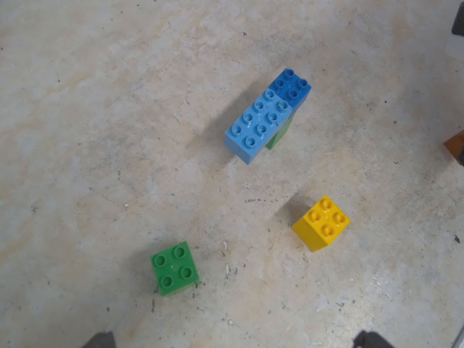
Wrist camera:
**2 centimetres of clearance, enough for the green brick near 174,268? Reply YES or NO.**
NO

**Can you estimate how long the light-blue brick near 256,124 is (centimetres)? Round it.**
I make the light-blue brick near 256,124 about 7 centimetres.

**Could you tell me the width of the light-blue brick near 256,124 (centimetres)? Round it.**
I'd say 3 centimetres.

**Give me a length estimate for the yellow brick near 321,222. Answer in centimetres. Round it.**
I'd put the yellow brick near 321,222 at 4 centimetres.

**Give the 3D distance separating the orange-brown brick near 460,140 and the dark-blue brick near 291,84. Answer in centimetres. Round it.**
It's about 21 centimetres.

